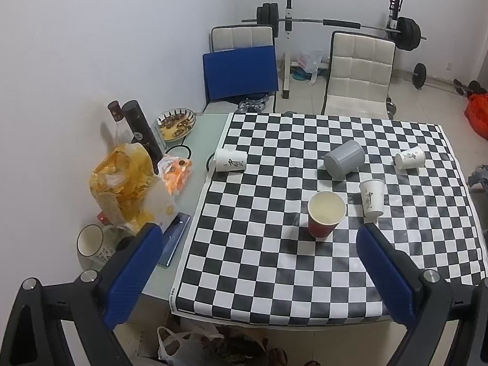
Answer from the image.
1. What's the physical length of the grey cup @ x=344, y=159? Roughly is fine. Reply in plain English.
Along its longest axis, the grey cup @ x=344, y=159 measures 5 in.
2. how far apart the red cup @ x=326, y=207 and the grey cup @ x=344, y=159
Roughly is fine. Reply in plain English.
The segment joining the red cup @ x=326, y=207 and the grey cup @ x=344, y=159 has a length of 8 in.
